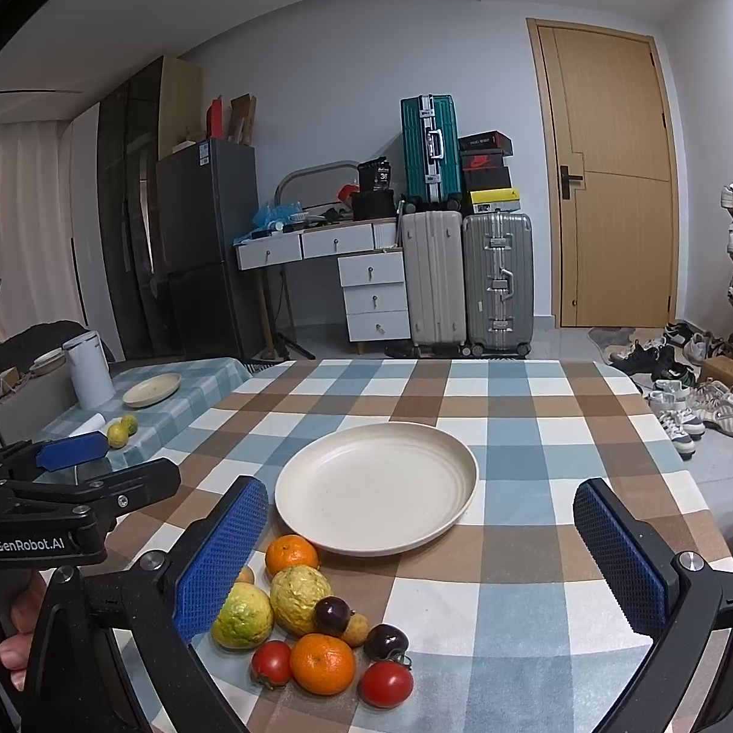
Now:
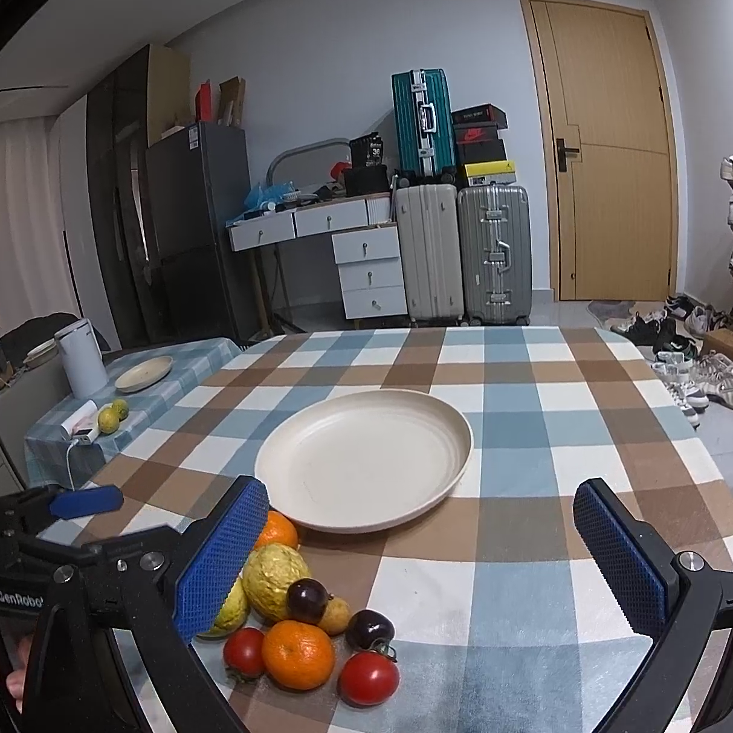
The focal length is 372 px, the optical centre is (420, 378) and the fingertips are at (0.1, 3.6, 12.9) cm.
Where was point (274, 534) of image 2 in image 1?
[297, 556]
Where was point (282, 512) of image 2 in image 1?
[303, 535]
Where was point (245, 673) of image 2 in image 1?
[273, 681]
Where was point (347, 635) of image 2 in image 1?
[366, 646]
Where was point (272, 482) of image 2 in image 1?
[291, 508]
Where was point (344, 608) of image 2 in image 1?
[364, 623]
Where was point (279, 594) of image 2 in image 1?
[306, 610]
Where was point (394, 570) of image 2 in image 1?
[407, 590]
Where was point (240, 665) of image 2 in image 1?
[268, 674]
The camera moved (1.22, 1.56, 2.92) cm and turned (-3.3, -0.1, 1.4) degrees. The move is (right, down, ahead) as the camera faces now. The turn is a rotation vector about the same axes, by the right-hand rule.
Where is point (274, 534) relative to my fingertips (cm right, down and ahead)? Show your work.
Match in image 1: (297, 556)
Lens distortion: too large to triangulate
Estimated depth ~ 23.4 cm
Right of the camera ~ -10.5 cm
Down from the camera ~ 11.2 cm
Offset = (right, down, depth) - fingertips = (-10.5, 11.2, 23.4) - (0.1, 3.6, 12.9) = (-10.6, 7.6, 10.5) cm
Would the fingertips close on that exact spot? no
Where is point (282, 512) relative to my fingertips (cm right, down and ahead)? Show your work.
Match in image 1: (303, 535)
Lens distortion: large, but it has little effect on this depth
Corrected for the turn = (303, 535) rotated by (3.3, 0.1, -1.4) degrees = (310, 513)
Parallax in x = 310 - 282 = 28 px
Pixels from centre = 310 - 420 = -110 px
Depth = (focal length * move right - pixels from centre * move ahead) / parallax = (372 * 1.22 - (-110) * 2.92) / 28 = (453.84 - (-321.2)) / 28 = 775.04 / 28 = 27.7 cm
Right of the camera ~ -11.4 cm
Down from the camera ~ 11.0 cm
Offset = (right, down, depth) - fingertips = (-11.4, 11.0, 27.7) - (0.1, 3.6, 12.9) = (-11.5, 7.4, 14.8) cm
Would the fingertips close on that exact spot? no
